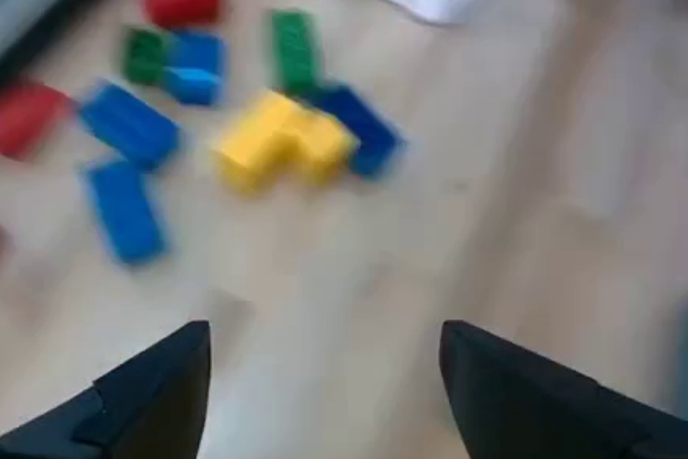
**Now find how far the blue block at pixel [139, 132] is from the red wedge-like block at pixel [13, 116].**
I get 80 millimeters.

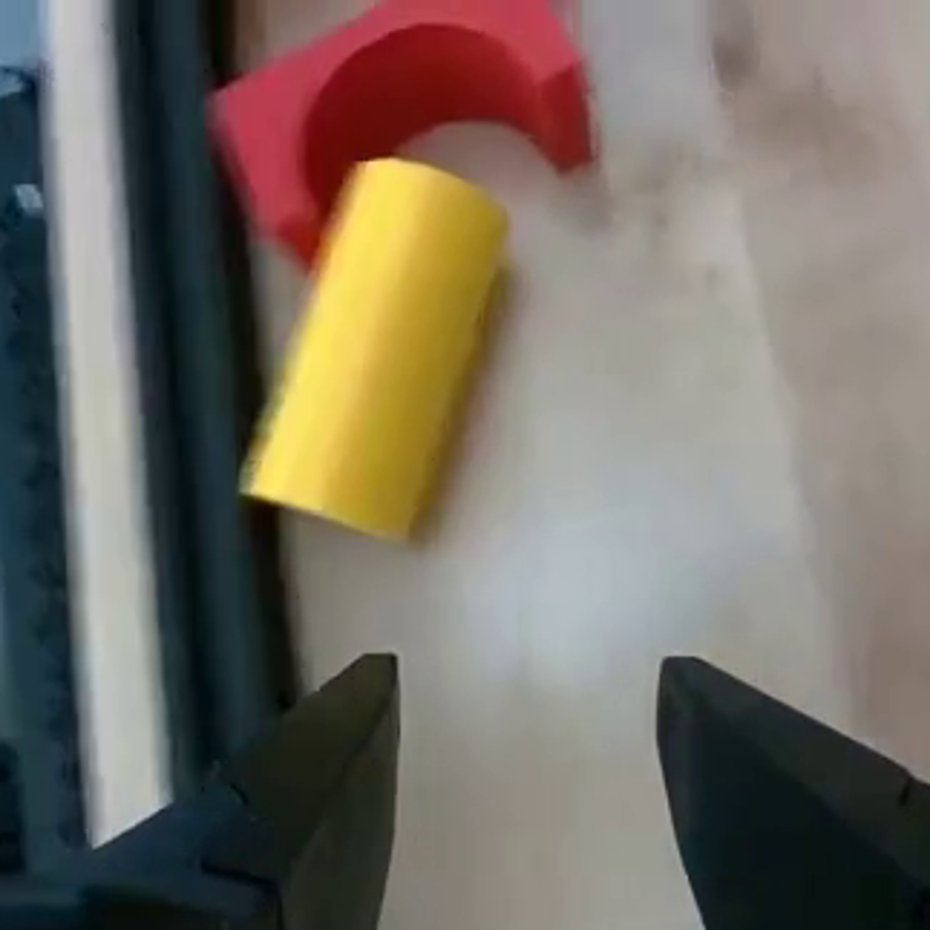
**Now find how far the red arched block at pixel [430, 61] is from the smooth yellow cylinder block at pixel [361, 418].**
I get 68 millimeters.

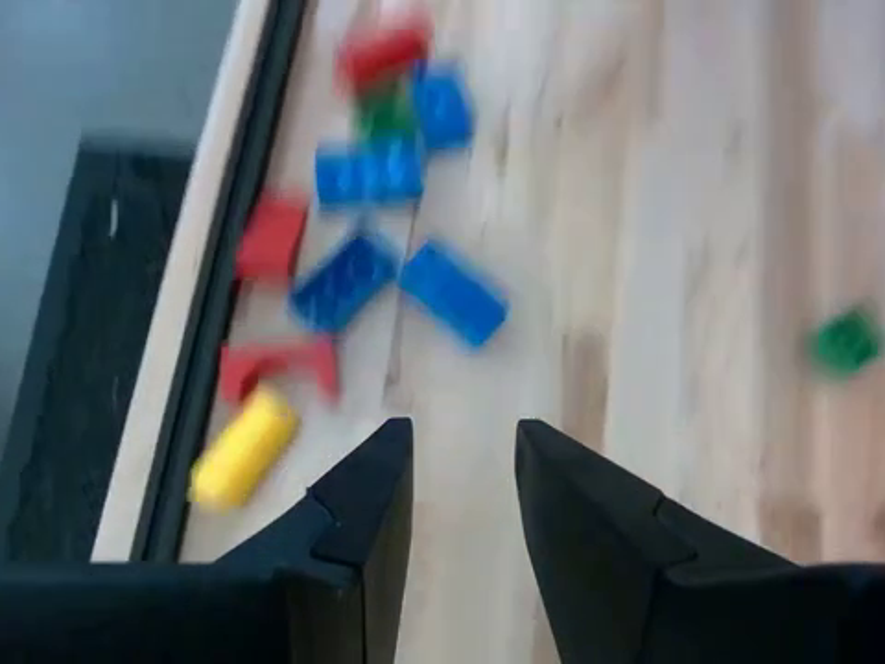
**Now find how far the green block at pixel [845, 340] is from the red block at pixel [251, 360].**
I get 341 millimeters.

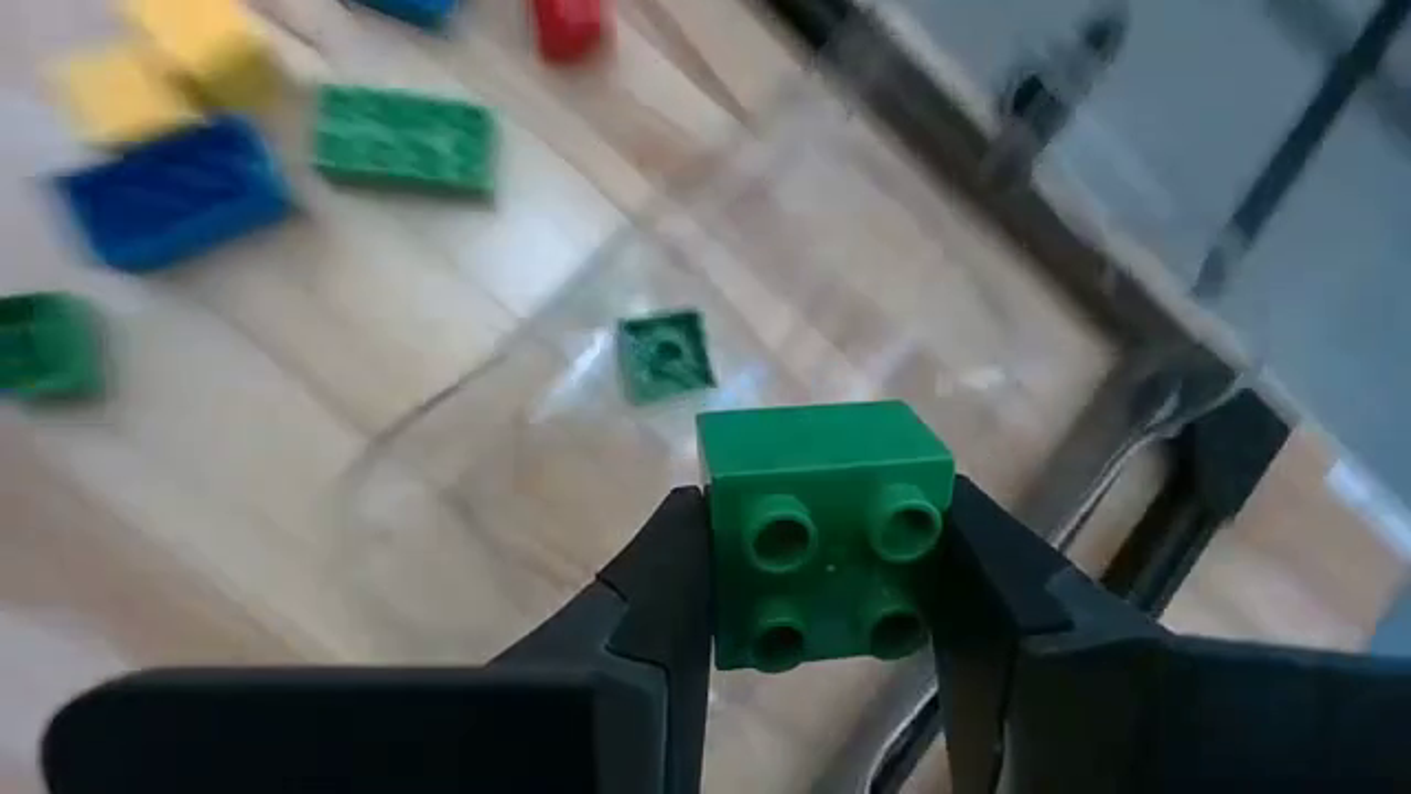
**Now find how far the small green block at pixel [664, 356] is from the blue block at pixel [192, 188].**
I get 168 millimeters.

